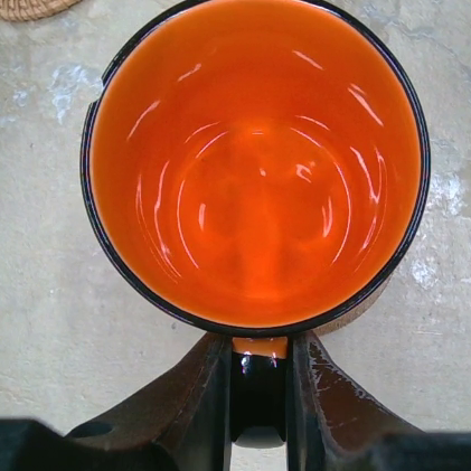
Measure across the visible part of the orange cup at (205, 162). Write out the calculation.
Physical size ≈ 8.5 cm
Edges: (82, 162), (429, 162)
Size in pixels = 429 - 82 = 347 px
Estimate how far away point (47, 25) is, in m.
0.251
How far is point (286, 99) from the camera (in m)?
0.148
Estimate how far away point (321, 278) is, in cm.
14.8
